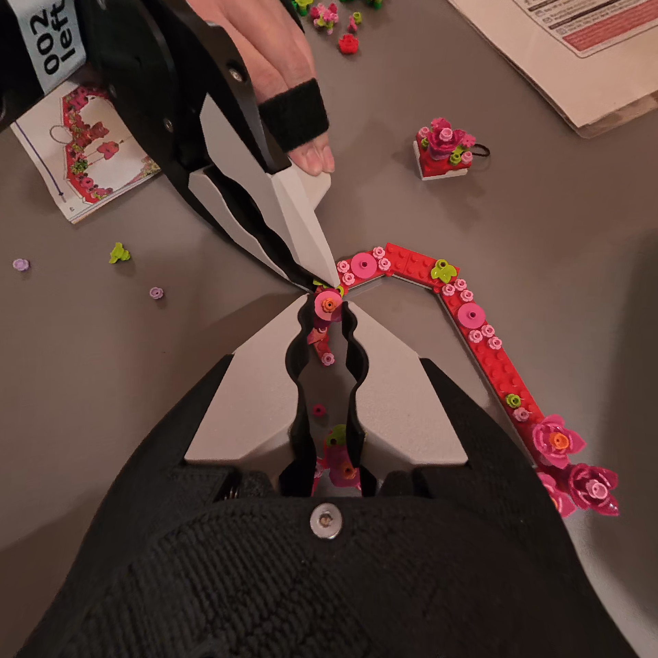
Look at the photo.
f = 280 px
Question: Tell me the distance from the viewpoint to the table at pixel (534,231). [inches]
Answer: 7.4

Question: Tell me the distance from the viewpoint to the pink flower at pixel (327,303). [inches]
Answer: 5.7

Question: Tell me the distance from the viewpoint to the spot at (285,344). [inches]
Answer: 4.0

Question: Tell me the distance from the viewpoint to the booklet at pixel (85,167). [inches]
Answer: 8.1

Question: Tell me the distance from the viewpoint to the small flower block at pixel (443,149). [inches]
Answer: 6.8

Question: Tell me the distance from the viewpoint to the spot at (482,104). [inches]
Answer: 8.4

